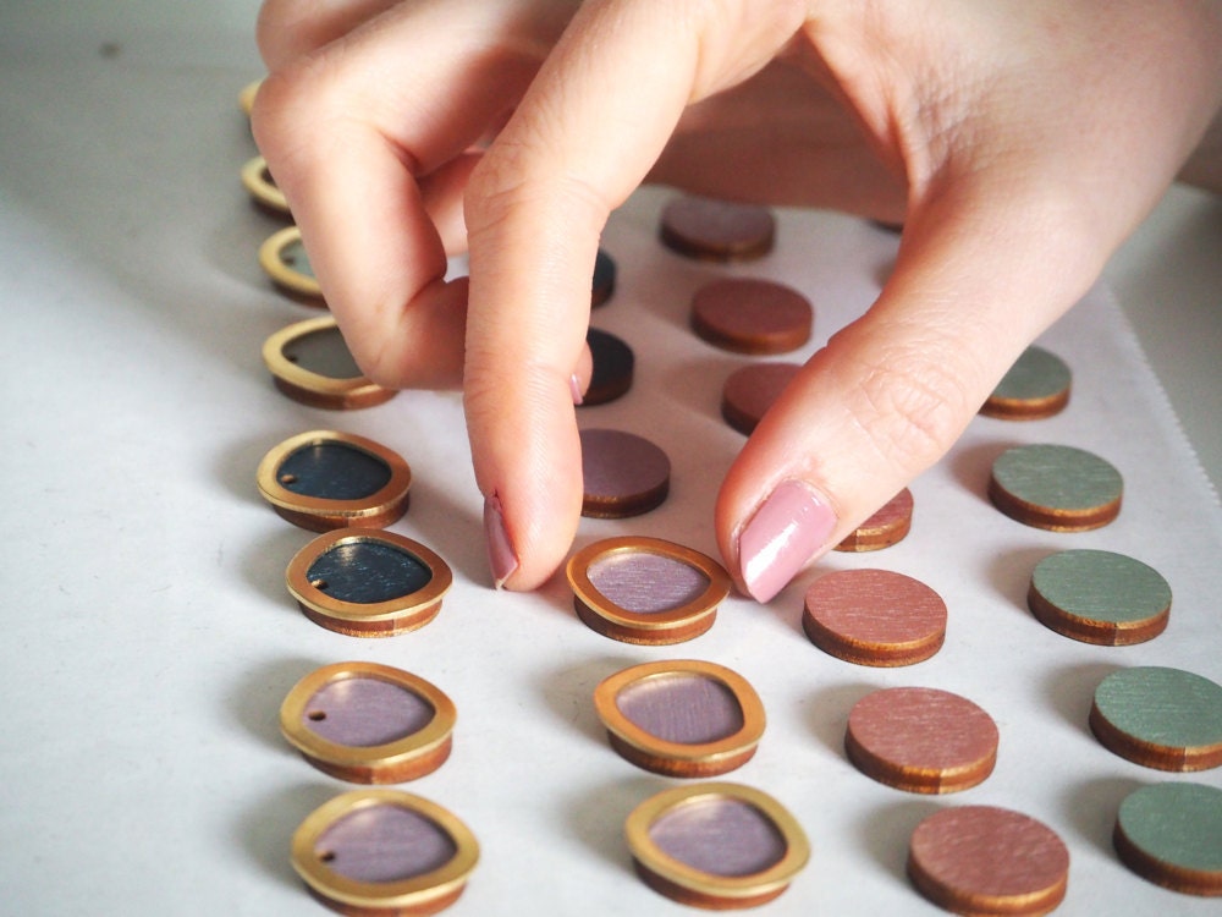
Question: What is the true length of the sage green disc at column 1100, row 597, not its size in pixels? [cm] Digits only.
Answer: 1.7

Question: Length of the gold-rimmed setting at column 372, row 756? [cm] Digits only.
Answer: 1.9

Question: Looking at this photo, what's the depth of the dark navy inlay at column 368, row 572? [cm] Digits only.
Answer: 26.3

